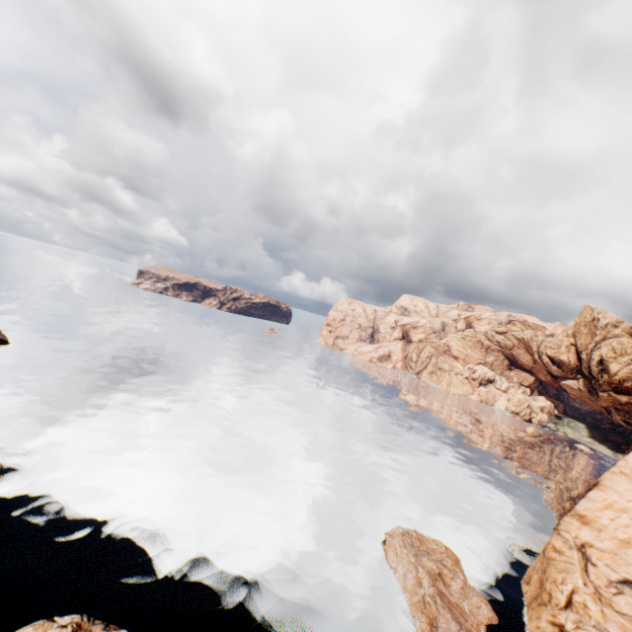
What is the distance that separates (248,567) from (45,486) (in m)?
19.2

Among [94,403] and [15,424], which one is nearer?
[15,424]

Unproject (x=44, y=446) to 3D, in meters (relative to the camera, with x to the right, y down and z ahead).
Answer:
(-27.91, 13.47, 32.53)

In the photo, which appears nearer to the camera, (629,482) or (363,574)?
(363,574)

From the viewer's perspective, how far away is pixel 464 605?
89.0ft

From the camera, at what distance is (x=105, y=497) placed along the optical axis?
28.4 m

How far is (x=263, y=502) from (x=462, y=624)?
1965 cm

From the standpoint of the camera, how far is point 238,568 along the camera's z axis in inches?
990

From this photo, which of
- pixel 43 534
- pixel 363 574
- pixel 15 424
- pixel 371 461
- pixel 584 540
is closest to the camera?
pixel 43 534

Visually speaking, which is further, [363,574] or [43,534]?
[363,574]

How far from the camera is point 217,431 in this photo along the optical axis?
45625 millimetres

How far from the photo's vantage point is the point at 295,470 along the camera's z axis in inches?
1624

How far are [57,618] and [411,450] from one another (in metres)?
52.5

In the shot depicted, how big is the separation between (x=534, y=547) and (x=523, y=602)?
12087 millimetres

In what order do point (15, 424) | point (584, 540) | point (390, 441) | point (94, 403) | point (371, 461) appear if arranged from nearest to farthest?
point (584, 540)
point (15, 424)
point (94, 403)
point (371, 461)
point (390, 441)

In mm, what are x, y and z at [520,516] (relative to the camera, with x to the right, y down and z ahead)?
(29666, 29094, 45750)

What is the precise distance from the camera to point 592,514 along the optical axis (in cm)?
3216

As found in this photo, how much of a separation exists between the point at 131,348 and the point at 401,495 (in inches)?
2493

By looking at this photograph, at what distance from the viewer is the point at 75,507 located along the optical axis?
1043 inches

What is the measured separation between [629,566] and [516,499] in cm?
2302

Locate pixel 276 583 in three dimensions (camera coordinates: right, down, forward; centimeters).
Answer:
(-314, 2096, 2480)

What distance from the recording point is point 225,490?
33750mm

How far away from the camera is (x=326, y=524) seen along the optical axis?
108ft
